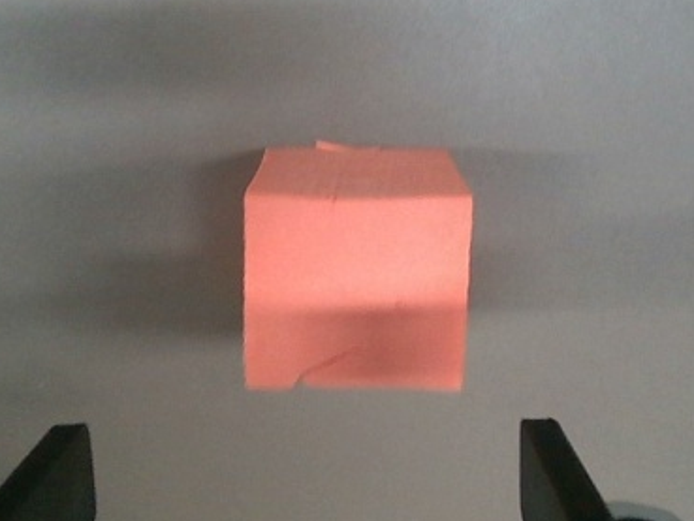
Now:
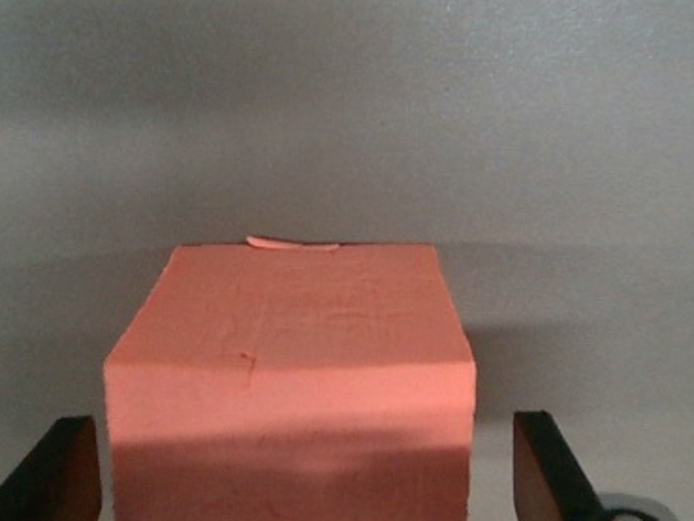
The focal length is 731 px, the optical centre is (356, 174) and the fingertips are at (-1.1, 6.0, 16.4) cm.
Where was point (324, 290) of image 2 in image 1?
[374, 167]
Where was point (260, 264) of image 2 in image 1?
[328, 155]
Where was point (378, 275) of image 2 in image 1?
[409, 161]
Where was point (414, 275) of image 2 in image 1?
[434, 161]
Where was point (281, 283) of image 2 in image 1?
[345, 166]
